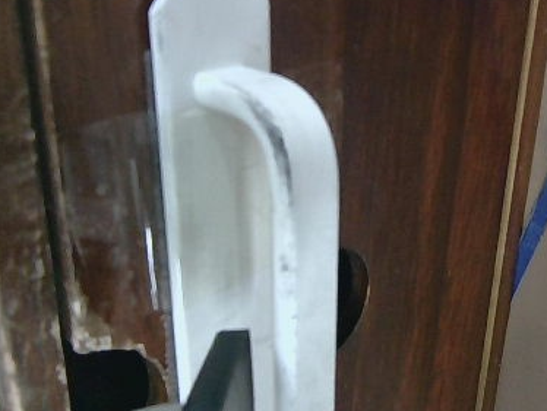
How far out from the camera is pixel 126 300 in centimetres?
15.8

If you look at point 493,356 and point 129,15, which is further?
point 493,356

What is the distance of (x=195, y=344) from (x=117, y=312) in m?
0.021

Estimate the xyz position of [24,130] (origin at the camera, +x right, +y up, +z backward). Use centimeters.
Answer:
(-4.6, 1.4, -13.4)

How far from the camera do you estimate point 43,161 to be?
0.453 ft

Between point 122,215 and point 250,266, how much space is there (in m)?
0.036

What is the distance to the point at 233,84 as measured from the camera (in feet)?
0.461

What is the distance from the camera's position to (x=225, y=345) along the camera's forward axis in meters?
0.140

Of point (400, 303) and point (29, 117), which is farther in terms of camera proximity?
point (400, 303)

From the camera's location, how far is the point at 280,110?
0.133 metres

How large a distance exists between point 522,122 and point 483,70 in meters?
0.038

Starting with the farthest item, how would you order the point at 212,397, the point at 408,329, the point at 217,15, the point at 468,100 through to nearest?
1. the point at 408,329
2. the point at 468,100
3. the point at 217,15
4. the point at 212,397

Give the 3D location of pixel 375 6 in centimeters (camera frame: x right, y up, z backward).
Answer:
(2.8, 5.4, -18.3)

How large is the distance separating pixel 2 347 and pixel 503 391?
0.787ft

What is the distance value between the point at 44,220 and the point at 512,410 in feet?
0.818

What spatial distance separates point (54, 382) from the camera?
0.156 metres

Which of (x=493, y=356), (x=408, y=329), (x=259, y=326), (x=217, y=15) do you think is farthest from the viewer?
(x=493, y=356)

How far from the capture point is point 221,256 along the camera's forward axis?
164 mm

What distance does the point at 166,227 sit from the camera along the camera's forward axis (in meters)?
0.156

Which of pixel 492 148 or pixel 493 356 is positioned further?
pixel 493 356

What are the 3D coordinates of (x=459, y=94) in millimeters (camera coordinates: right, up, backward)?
(62, 37, -223)

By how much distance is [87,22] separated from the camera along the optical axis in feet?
0.439

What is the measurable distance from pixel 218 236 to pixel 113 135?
1.33 inches
